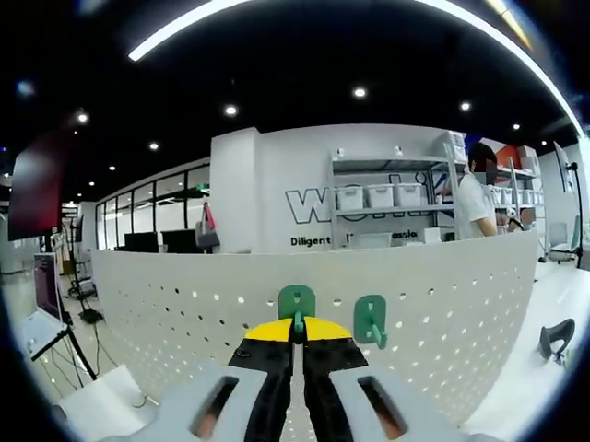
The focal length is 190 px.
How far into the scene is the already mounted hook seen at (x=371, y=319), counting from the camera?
About 0.130 metres from the camera.

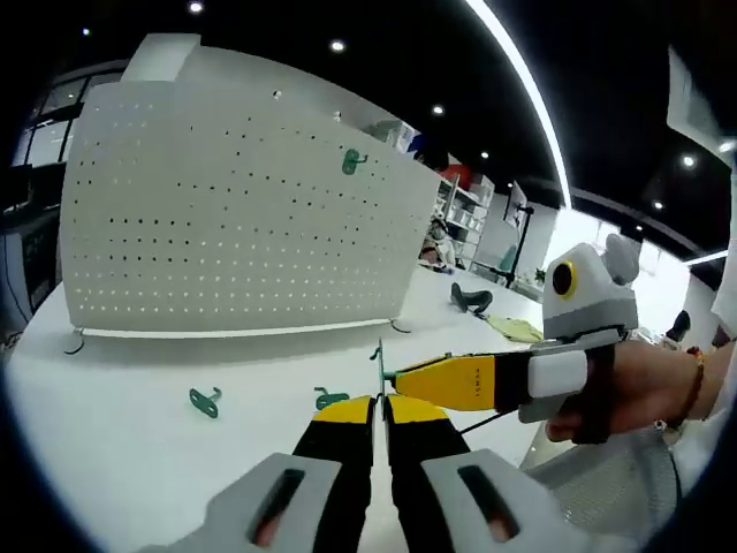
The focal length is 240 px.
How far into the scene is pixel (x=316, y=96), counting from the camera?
About 2.239 metres from the camera.

